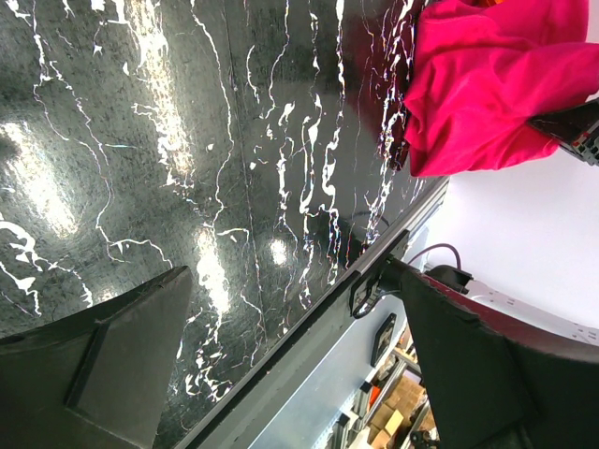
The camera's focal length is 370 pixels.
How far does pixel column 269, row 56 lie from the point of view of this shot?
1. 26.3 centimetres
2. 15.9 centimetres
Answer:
1. 26.3 centimetres
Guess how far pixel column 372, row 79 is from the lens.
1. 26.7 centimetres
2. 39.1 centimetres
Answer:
2. 39.1 centimetres
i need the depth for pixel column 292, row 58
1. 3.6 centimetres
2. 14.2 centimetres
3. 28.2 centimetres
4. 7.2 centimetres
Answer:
3. 28.2 centimetres
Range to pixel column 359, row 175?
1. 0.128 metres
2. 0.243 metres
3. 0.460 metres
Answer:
3. 0.460 metres
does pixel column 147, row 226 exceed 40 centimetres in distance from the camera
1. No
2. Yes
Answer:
1. No
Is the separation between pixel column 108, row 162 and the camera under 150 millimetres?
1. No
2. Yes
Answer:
1. No
